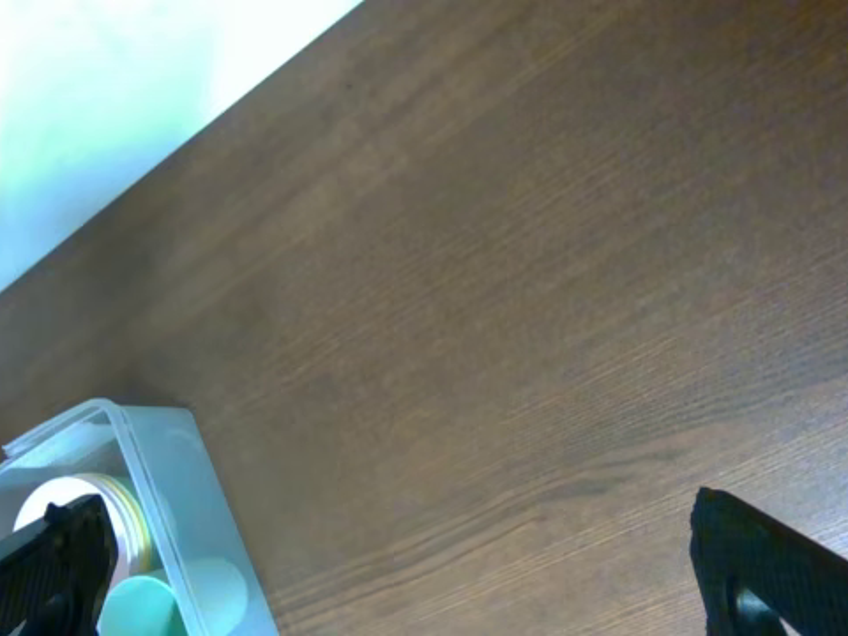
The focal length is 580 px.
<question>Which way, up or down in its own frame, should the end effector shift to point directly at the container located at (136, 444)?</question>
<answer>down</answer>
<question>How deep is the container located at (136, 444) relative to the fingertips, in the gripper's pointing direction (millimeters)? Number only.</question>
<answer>253</answer>
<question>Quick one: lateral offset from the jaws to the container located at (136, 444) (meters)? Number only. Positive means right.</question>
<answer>-0.178</answer>
